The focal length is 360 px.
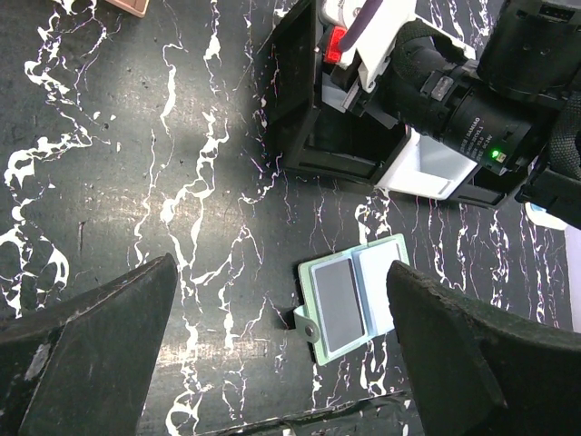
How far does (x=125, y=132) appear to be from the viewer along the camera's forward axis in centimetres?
28.7

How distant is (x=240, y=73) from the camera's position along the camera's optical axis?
0.348 metres

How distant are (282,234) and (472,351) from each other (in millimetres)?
277

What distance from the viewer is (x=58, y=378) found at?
73mm

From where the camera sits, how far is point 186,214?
0.306 metres

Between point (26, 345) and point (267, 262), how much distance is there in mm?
279

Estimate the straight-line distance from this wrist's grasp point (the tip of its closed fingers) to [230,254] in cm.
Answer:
18.0

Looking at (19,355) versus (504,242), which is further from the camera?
(504,242)

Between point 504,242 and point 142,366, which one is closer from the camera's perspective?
point 142,366

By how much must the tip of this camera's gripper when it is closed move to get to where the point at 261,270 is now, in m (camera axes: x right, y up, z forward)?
(-0.019, -0.028, 0.188)

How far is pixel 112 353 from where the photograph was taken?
0.312ft

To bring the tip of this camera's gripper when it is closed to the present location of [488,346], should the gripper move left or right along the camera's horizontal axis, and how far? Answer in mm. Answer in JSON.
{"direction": "right", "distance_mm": 45}

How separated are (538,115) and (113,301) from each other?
9.99 inches

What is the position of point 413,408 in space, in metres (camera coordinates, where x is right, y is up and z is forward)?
(0.156, -0.226, 0.424)

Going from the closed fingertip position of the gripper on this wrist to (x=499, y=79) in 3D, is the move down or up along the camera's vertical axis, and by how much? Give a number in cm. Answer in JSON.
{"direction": "up", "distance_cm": 10.3}

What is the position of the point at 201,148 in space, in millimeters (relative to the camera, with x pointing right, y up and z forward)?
(-73, 64, 319)

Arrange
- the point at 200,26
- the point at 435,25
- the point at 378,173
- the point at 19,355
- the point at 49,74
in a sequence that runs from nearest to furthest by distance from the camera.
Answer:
the point at 19,355, the point at 49,74, the point at 200,26, the point at 378,173, the point at 435,25

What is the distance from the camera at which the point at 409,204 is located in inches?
17.92

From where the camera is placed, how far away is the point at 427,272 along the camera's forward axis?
458 mm

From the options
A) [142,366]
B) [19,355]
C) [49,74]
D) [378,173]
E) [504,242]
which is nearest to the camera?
[19,355]

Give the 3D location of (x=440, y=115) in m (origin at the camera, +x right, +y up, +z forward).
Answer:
(0.111, 0.074, 0.251)

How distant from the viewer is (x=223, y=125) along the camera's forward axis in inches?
13.11

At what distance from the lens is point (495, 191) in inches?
19.25

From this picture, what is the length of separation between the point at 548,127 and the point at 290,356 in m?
0.277

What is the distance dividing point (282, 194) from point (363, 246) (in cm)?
11.6

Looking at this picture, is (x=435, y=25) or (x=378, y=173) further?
(x=435, y=25)
